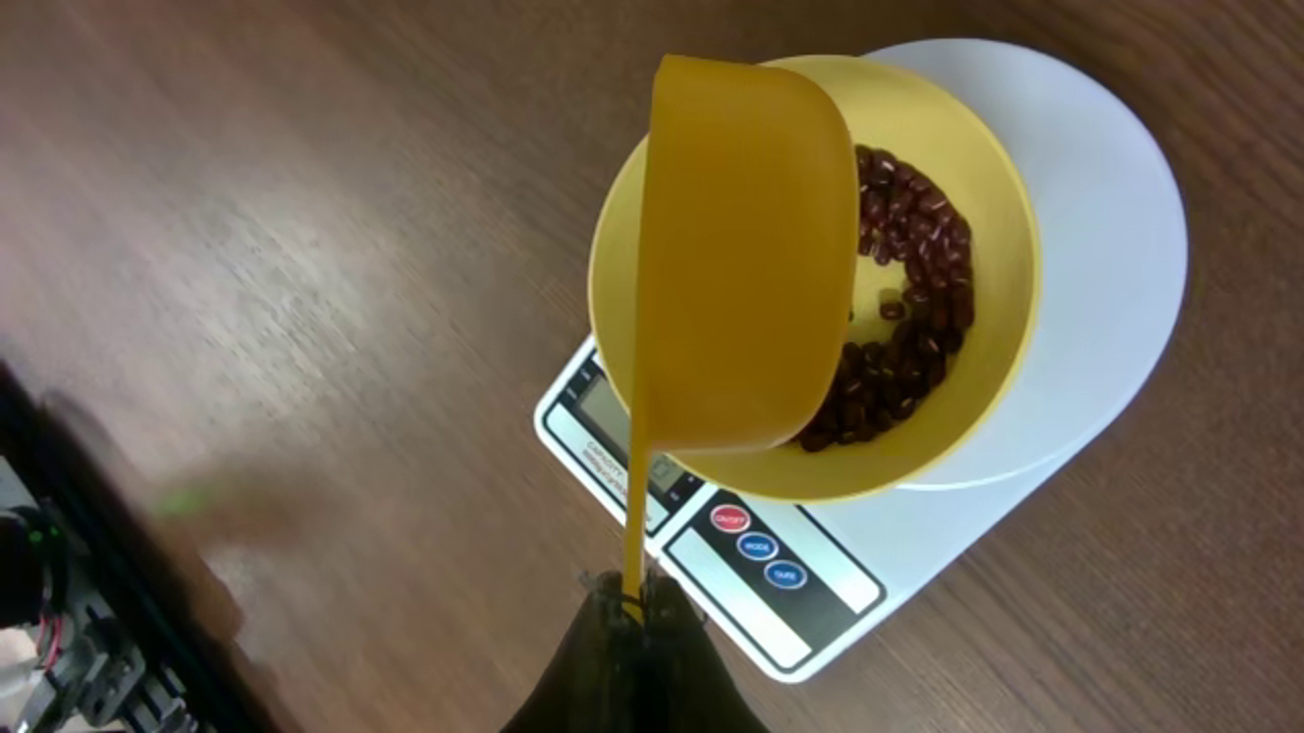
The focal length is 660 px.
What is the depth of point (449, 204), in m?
0.310
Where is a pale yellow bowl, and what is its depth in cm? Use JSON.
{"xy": [907, 119], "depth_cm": 18.2}
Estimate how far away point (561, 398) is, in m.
0.276
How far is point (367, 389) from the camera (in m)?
0.332
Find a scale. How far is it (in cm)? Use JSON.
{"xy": [799, 573], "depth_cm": 24.4}
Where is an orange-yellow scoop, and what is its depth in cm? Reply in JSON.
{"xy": [748, 184], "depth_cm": 9.4}
